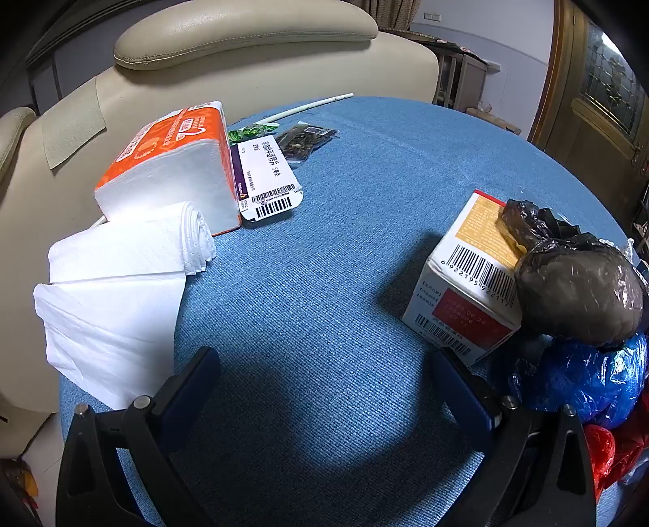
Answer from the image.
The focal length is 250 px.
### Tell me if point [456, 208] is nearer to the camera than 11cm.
No

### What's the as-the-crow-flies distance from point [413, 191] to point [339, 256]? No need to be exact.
roughly 10cm

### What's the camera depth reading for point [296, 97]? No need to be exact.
Depth: 37cm.

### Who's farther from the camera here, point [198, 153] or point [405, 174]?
I think point [405, 174].

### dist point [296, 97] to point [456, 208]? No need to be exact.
Close to 37cm.

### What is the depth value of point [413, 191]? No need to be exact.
Looks like 19cm.

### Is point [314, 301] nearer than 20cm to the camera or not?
Yes

